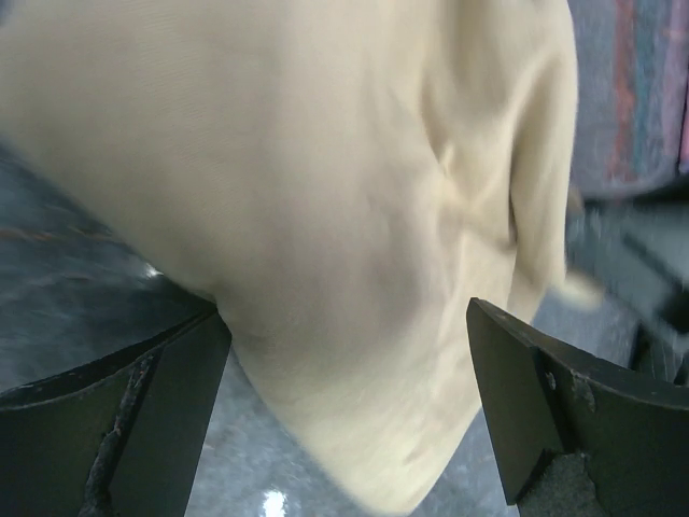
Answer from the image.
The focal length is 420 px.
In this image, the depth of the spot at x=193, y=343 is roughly 4.6 in.
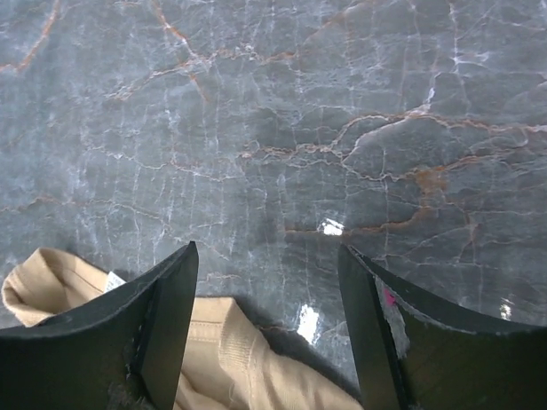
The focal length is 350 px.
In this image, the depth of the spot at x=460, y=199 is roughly 5.2 in.
